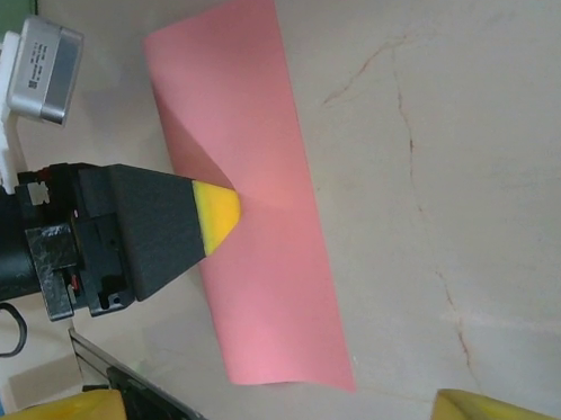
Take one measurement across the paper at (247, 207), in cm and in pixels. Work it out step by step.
True span ≈ 20.7 cm
Edges: (206, 12), (285, 382)
Span in pixels = sqrt((285 - 206)^2 + (382 - 12)^2) = 378 px
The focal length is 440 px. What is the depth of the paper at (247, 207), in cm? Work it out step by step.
Distance = focal length * true span / span in pixels = 440 * 20.7 / 378 = 24.1 cm
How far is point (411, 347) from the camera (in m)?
0.18
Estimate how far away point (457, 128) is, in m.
0.14
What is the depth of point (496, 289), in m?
0.14
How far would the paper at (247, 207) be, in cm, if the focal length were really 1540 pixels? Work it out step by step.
Distance = focal length * true span / span in pixels = 1540 * 20.7 / 378 = 84.3 cm
